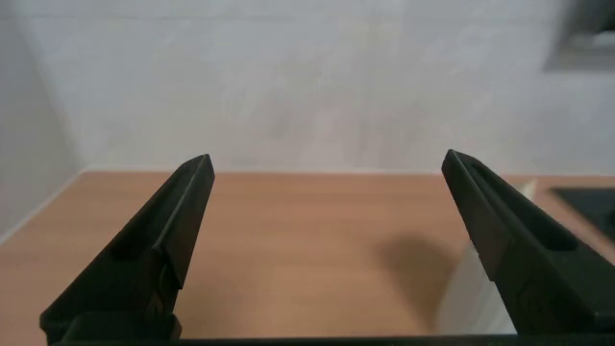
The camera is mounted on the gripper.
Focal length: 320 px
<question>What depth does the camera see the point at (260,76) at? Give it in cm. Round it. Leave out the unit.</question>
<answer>78</answer>
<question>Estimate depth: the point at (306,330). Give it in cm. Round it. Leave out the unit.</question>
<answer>49</answer>
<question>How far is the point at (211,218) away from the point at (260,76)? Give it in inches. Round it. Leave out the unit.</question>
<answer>14</answer>
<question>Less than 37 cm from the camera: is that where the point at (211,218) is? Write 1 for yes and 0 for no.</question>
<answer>0</answer>
